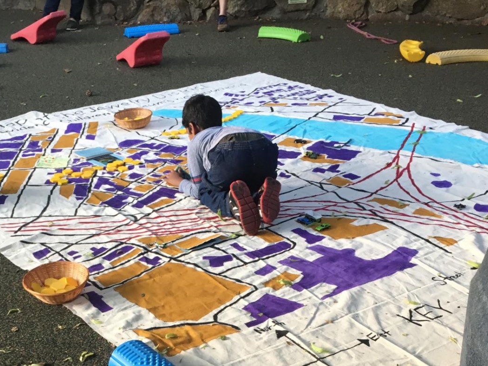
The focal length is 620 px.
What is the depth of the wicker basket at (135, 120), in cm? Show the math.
Endpoints: (113, 119), (151, 115)
Real size ~ 24.3 cm
Size in the image = sqrt((151 - 113)**2 + (119 - 115)**2) = 38 px
Depth = focal length * real size / size in the image = 620 * 24.3 / 38 = 396.5 cm
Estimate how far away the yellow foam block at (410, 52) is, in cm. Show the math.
Endpoints: (399, 51), (425, 51)
Real size ~ 21.7 cm
Size in the image = 425 - 399 = 26 px
Depth = focal length * real size / size in the image = 620 * 21.7 / 26 = 517.5 cm
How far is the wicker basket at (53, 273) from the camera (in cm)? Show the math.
Endpoints: (22, 280), (88, 280)
Real size ~ 24.1 cm
Size in the image = 88 - 22 = 66 px
Depth = focal length * real size / size in the image = 620 * 24.1 / 66 = 226.4 cm
